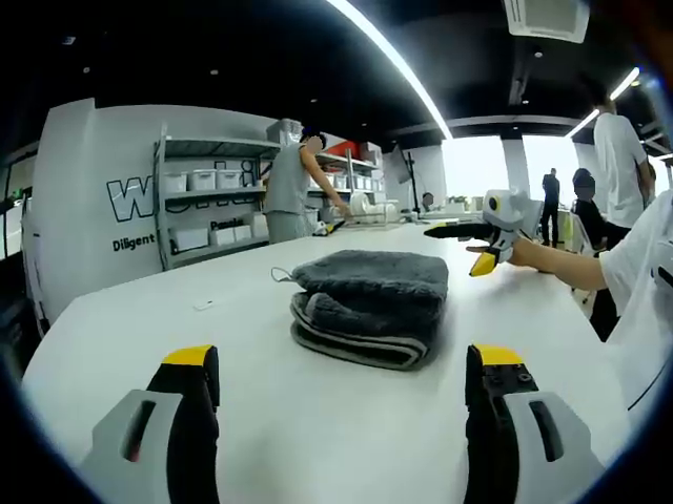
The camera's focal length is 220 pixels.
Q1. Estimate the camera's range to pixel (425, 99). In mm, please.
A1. Around 2751 millimeters

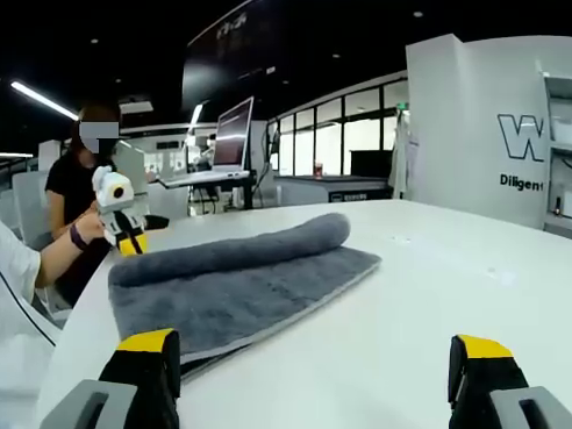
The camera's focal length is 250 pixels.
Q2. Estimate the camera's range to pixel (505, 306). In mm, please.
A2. Around 207 millimeters

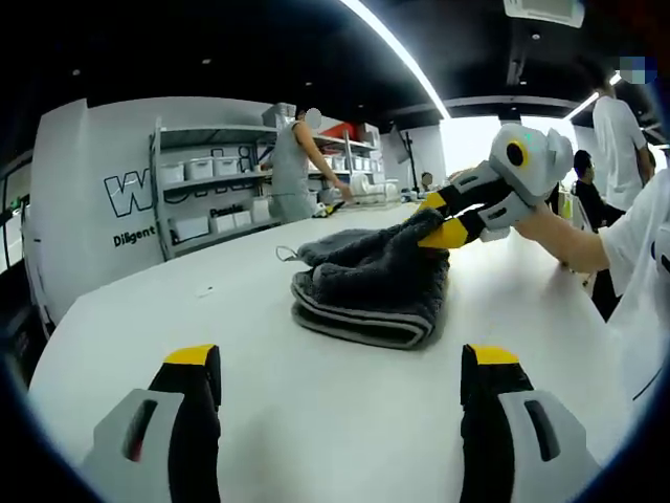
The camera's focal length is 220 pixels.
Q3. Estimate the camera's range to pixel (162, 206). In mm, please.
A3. Around 1419 millimeters

